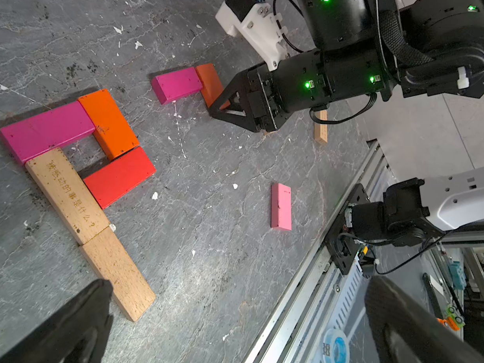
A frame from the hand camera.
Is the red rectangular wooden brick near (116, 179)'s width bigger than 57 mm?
no
